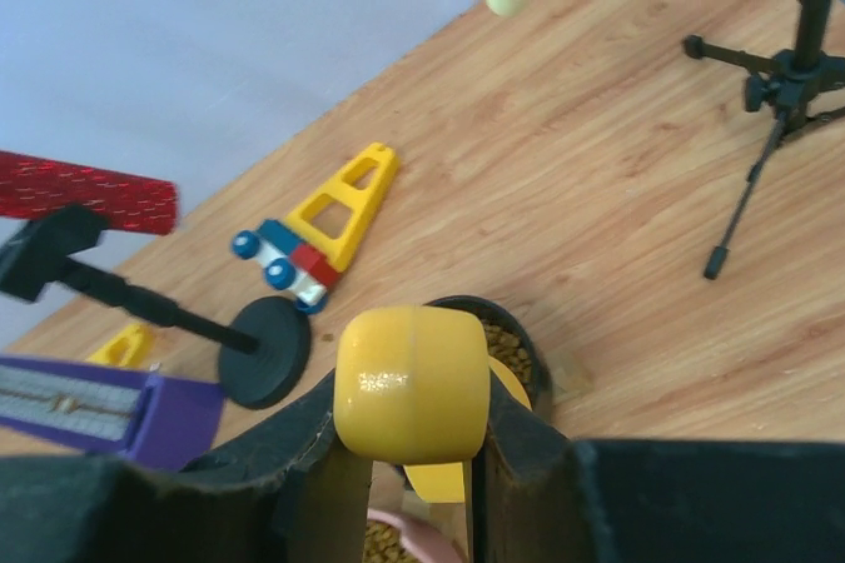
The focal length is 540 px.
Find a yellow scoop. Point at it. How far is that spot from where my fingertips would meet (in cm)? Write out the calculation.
Where the fingertips would meet: at (418, 362), depth ~ 14.9 cm
Yellow scoop: at (412, 382), depth ~ 8.6 cm
Ahead = object depth - fingertip depth = 8.6 - 14.9 = -6.3 cm
Right of the fingertips ~ 0.1 cm
Down from the fingertips ~ -0.4 cm
Distance = sqrt(ahead**2 + right**2 + down**2) = sqrt((-6.3)**2 + 0.1**2 + (-0.4)**2) = 6.3 cm
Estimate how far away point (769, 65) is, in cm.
32.8
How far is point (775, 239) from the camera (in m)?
0.340
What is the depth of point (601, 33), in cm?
46.7
